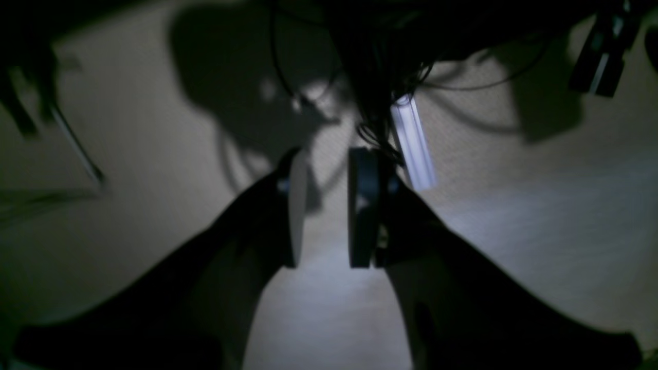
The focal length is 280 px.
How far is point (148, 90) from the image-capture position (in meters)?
0.303

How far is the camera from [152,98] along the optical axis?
0.306m

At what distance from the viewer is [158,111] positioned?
0.312 metres

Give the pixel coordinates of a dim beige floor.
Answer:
(540, 246)
